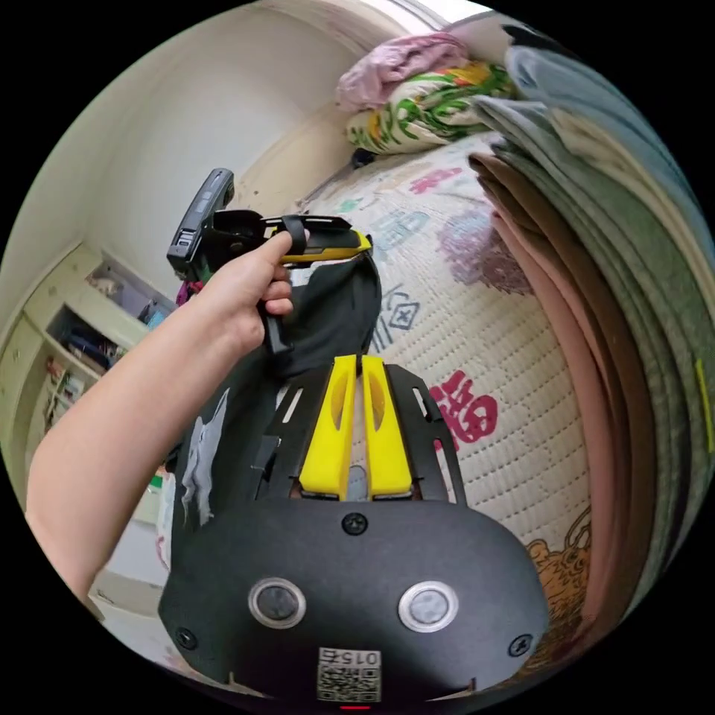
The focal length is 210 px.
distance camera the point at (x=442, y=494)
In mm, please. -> 54
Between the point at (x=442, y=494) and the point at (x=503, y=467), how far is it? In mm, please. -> 96
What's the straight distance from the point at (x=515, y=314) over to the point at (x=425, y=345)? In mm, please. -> 89
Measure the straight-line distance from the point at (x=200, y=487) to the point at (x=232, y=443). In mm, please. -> 165
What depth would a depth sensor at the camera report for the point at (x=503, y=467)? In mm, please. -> 109
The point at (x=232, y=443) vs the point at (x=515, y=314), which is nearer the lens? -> point at (x=515, y=314)
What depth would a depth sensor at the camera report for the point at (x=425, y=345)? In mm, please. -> 195
